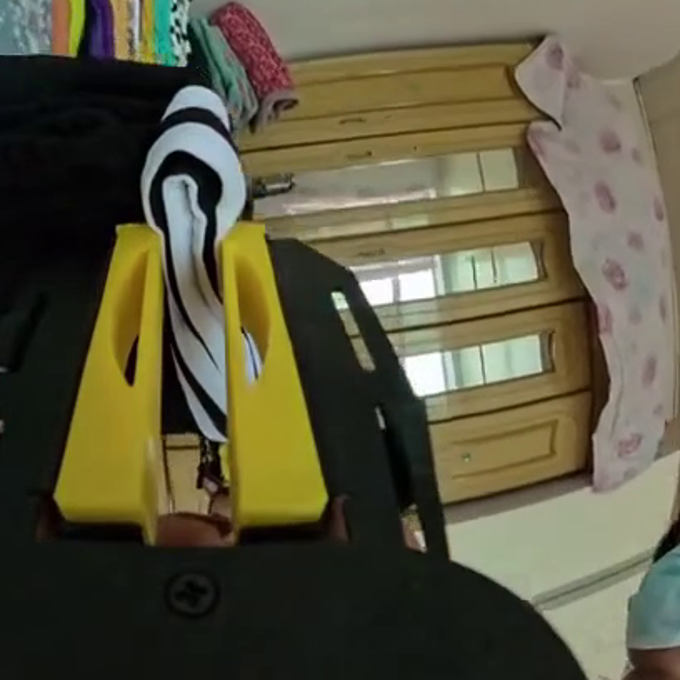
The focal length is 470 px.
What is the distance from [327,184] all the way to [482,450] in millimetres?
1520

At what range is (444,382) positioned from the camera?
7.688 ft

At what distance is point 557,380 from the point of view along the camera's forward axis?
2.400 m

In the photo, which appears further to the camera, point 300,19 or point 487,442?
point 487,442

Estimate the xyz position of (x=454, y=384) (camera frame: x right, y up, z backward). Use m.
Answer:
(0.563, -0.222, -2.351)

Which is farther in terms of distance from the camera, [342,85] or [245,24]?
[342,85]

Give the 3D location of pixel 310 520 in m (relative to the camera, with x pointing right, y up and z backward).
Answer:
(-0.003, -0.028, -0.072)

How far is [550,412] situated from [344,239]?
140.2cm

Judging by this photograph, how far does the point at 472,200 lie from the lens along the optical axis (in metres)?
2.203

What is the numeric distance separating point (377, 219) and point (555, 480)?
173.3 cm

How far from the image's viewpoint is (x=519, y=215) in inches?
88.16

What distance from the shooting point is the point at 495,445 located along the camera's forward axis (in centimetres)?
240.6

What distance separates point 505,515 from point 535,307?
108.8 cm

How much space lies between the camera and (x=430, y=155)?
2.123 metres

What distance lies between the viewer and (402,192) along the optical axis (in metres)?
2.170

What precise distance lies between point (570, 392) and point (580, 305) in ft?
1.428

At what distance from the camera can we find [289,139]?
1987mm

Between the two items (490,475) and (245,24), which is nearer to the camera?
(245,24)

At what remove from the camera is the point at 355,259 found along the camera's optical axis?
2.184m

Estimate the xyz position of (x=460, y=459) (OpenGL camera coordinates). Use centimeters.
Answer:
(62.2, -59.9, -238.8)

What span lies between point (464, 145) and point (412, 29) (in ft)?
1.948
